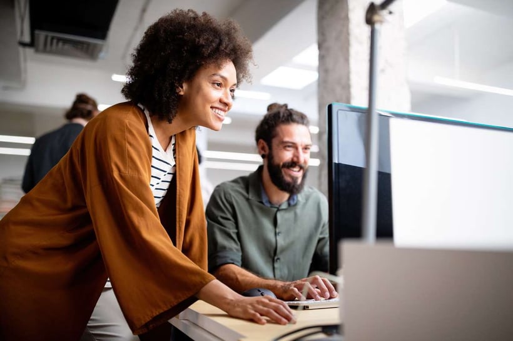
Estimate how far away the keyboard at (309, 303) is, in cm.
109.9
